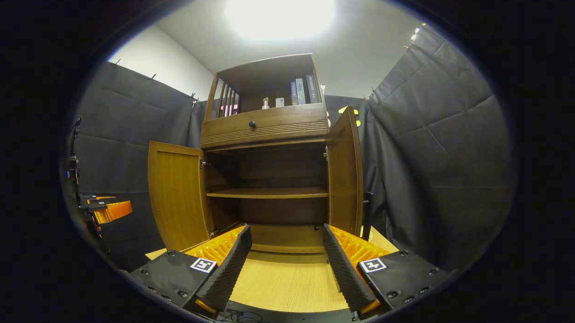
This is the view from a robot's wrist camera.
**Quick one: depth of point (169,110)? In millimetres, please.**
978 mm

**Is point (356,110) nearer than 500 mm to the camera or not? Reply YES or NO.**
NO

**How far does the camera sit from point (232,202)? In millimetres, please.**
862 mm

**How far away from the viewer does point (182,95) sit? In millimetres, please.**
1121 mm

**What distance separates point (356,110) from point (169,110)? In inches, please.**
71.9 in

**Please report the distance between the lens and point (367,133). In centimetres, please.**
124.5 cm

